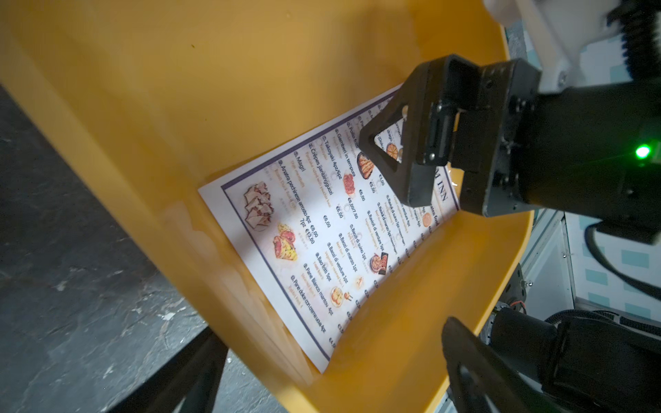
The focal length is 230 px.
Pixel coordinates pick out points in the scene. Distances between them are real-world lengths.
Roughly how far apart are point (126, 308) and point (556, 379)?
36.7cm

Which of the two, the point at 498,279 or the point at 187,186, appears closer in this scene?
the point at 187,186

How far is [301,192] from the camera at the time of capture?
0.17 m

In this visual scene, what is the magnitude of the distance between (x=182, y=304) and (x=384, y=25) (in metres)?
0.25

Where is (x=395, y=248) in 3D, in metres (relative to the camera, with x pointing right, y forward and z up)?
(0.058, 0.215, -0.042)

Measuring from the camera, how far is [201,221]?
0.13m

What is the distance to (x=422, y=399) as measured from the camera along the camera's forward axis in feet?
0.47

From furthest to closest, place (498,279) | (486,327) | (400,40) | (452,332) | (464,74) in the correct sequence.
(486,327), (400,40), (498,279), (464,74), (452,332)

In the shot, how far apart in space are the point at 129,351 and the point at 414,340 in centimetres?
17.8

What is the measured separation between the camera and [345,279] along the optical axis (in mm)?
188

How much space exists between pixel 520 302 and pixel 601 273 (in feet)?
0.92

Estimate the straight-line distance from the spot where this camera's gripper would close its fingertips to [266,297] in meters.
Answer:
0.07

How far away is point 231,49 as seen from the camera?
0.457 ft

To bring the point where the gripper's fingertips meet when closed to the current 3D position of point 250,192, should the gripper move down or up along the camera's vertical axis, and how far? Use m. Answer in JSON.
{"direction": "up", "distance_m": 0.055}

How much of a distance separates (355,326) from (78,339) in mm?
166

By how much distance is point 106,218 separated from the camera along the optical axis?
11.9 cm

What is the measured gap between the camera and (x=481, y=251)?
210mm

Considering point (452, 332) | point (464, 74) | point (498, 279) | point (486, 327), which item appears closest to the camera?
point (452, 332)

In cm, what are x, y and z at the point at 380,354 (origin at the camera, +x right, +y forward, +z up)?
(3.6, 17.2, -10.8)

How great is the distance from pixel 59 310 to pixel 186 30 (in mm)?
148

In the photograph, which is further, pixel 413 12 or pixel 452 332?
pixel 413 12

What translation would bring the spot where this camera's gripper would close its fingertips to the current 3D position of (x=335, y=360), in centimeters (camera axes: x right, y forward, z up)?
(0.2, 8.3, -6.6)

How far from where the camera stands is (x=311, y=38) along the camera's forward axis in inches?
6.51

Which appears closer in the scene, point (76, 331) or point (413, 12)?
point (76, 331)

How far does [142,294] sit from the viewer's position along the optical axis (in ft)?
0.42

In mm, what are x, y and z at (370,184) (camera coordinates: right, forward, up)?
(32, 197, 13)

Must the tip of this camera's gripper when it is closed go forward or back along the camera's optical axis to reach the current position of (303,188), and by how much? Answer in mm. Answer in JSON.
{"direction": "forward", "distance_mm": 71}
